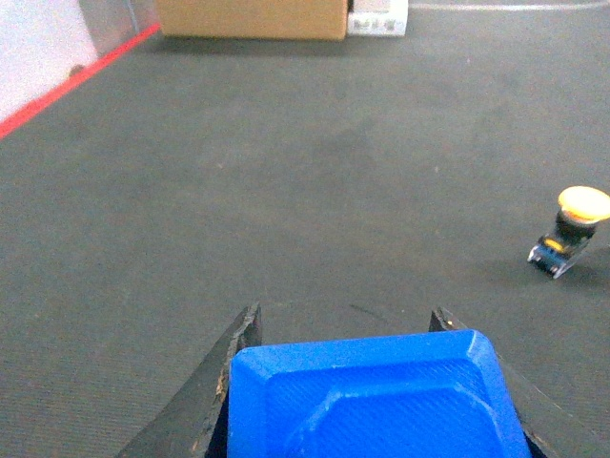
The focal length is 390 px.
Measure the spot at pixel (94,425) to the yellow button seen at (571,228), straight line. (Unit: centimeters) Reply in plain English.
Straight-line distance, the spot at pixel (94,425) to the yellow button seen at (571,228): 39.6 centimeters.
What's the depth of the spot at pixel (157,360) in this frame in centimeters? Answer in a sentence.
The distance from the camera to the spot at pixel (157,360) is 30.2 centimeters.
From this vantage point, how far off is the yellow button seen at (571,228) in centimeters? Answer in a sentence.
The distance between the lens and the yellow button seen at (571,228) is 32.0 centimeters.
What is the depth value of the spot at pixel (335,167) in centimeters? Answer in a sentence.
The scene depth at the spot at pixel (335,167) is 50.4 centimeters.
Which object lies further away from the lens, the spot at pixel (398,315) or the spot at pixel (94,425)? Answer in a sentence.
Between the spot at pixel (398,315) and the spot at pixel (94,425), the more distant from the lens is the spot at pixel (398,315).
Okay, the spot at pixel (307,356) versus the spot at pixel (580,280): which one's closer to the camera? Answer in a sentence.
The spot at pixel (307,356) and the spot at pixel (580,280) differ in depth, and the closer of them is the spot at pixel (307,356).
